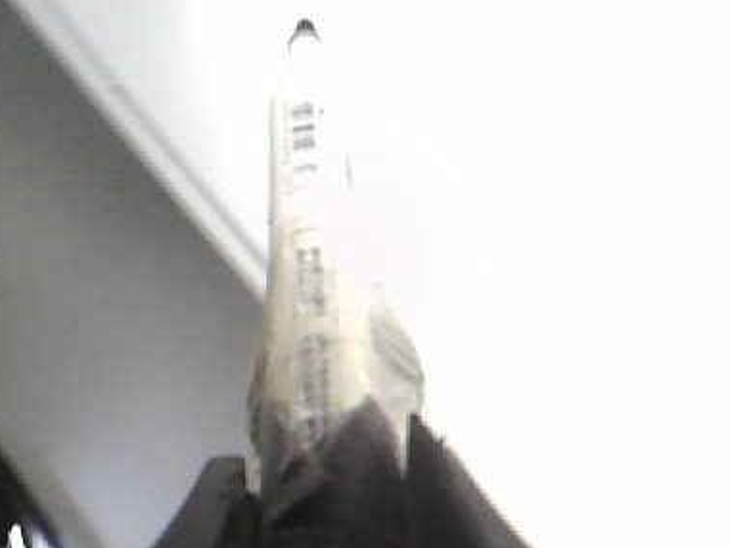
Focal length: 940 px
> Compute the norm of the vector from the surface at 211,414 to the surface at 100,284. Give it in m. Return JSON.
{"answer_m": 0.206}
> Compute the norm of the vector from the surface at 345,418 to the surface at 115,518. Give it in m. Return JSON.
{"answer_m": 0.984}
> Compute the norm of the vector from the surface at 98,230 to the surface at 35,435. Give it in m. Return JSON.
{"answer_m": 0.251}
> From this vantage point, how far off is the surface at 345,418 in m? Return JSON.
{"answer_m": 0.105}
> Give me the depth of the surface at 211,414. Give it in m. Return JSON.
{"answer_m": 1.064}
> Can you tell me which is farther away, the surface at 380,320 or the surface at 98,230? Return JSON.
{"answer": "surface at 98,230"}
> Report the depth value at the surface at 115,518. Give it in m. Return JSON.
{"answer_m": 1.019}
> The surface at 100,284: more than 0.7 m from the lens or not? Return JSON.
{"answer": true}
